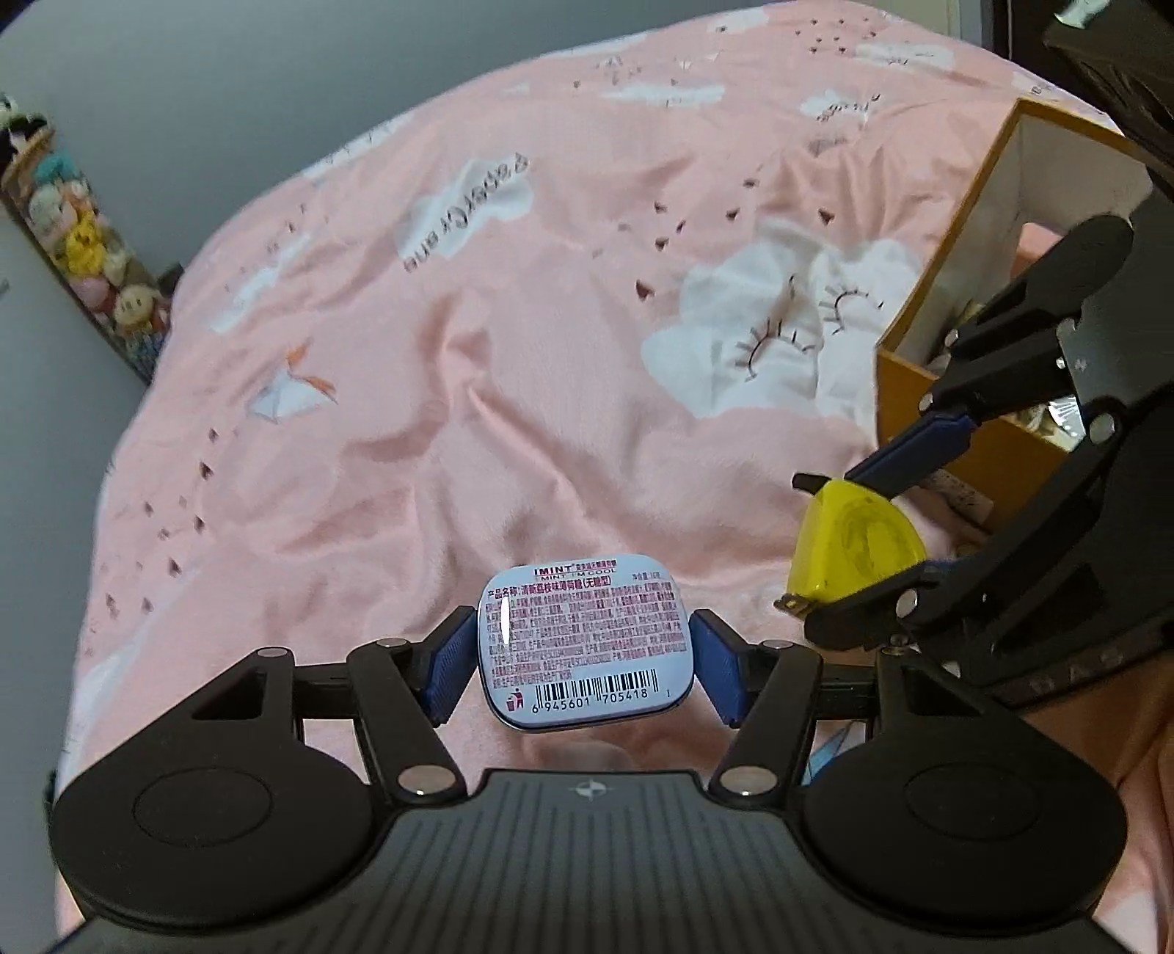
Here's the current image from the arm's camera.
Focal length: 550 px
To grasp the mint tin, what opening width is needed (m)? 0.058
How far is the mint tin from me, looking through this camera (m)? 0.142
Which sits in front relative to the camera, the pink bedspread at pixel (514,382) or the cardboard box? cardboard box
